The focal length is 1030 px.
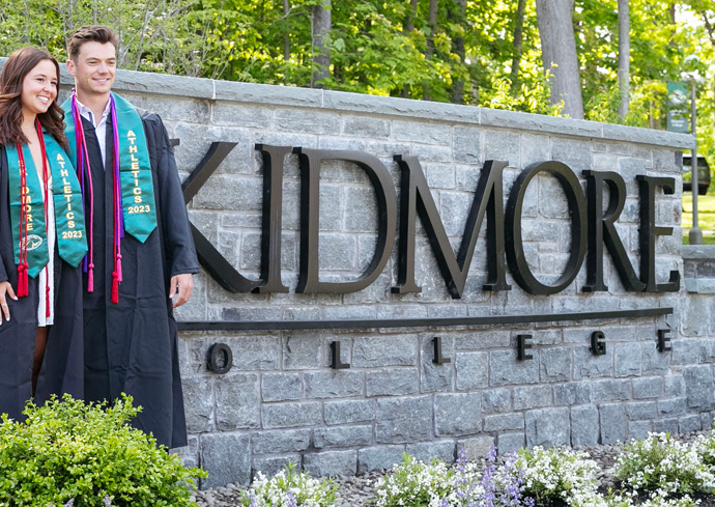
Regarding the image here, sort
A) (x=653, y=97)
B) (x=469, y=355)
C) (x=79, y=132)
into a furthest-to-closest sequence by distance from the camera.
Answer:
(x=653, y=97)
(x=469, y=355)
(x=79, y=132)

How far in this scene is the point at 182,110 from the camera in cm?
496

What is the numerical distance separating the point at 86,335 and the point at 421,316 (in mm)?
2200

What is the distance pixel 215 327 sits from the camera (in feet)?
16.6

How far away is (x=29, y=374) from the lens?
4.04 metres

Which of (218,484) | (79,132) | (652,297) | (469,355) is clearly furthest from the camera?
(652,297)

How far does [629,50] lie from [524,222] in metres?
10.4

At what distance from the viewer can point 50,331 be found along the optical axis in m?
4.16

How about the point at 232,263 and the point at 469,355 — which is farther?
the point at 469,355

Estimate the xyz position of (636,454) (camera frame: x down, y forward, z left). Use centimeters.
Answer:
(110, 569, -152)

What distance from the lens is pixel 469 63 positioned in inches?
661

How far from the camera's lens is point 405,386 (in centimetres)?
586

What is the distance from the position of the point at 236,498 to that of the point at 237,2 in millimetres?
8606

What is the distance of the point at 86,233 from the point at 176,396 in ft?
2.70

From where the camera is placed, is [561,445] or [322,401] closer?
[322,401]

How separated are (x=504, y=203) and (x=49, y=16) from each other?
4.27 m

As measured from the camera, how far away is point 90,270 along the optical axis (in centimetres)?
425

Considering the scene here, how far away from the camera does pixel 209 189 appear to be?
5054 millimetres

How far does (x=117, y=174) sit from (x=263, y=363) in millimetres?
1449

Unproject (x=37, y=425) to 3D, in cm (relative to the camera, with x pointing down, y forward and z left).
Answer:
(59, 350, 109)

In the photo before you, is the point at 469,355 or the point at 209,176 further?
the point at 469,355

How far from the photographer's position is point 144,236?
14.0 feet

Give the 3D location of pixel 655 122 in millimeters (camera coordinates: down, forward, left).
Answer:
(-3928, 31128, -8948)
